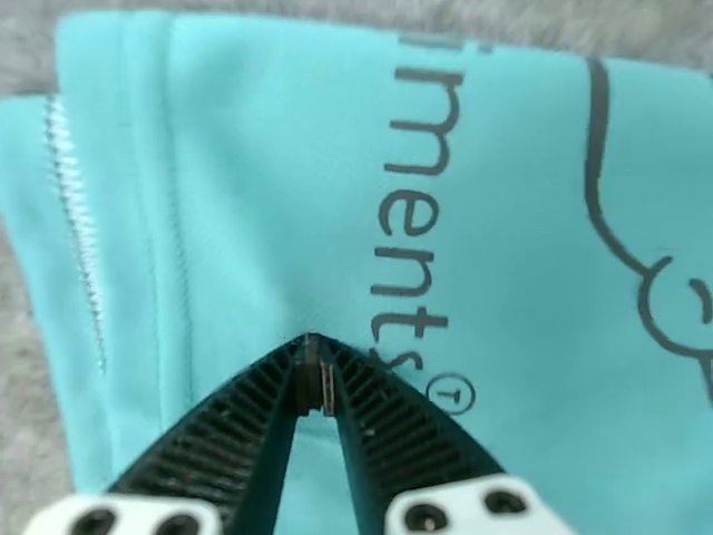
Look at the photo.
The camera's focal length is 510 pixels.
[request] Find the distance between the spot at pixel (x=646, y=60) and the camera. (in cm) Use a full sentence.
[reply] Looking through the camera, the spot at pixel (x=646, y=60) is about 10.0 centimeters away.
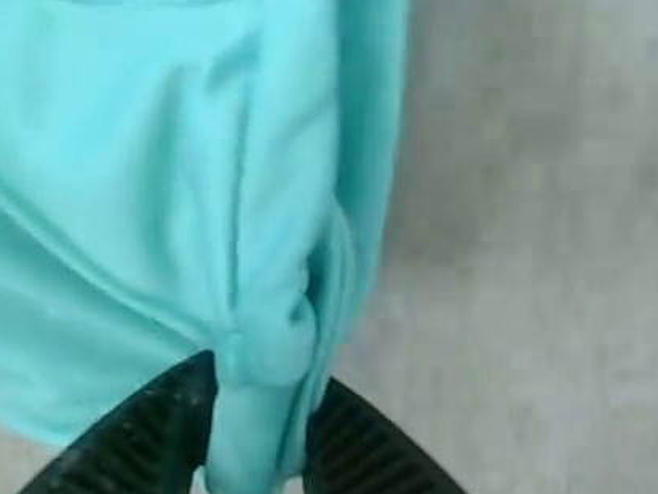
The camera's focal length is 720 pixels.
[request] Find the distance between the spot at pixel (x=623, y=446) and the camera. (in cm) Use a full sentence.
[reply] Looking through the camera, the spot at pixel (x=623, y=446) is about 21.5 centimeters away.
